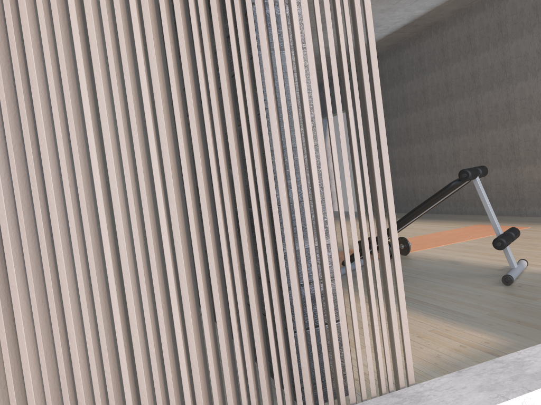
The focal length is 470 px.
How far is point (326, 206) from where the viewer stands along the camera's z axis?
114 centimetres

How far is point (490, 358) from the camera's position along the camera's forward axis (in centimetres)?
190

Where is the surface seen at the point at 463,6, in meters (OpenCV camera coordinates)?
(2.50, -2.55, 6.07)

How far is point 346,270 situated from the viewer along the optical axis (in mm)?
1181

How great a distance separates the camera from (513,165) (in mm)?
5815

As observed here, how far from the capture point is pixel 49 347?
94 cm

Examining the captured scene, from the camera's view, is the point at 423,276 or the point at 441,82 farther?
the point at 441,82

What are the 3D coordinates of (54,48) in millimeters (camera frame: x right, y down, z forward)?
(-436, -312, 945)

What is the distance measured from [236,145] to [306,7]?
38 centimetres

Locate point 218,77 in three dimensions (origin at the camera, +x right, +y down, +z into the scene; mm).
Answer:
(-235, -568, 2120)

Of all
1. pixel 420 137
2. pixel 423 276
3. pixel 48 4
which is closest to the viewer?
pixel 48 4

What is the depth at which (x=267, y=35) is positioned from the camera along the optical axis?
3.66ft

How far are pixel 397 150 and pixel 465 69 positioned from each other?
193 centimetres

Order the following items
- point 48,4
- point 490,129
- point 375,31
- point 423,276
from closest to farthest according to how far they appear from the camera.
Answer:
1. point 48,4
2. point 423,276
3. point 490,129
4. point 375,31

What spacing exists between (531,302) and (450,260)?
1316 millimetres

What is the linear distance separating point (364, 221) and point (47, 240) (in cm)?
72

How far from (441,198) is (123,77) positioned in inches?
106

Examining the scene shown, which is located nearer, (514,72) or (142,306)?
(142,306)

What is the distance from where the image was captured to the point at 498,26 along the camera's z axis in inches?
226

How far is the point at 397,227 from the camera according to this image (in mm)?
3381

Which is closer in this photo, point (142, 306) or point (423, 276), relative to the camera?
point (142, 306)

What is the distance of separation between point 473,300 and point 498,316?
1.06ft

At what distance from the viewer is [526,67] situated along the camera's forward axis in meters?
5.46
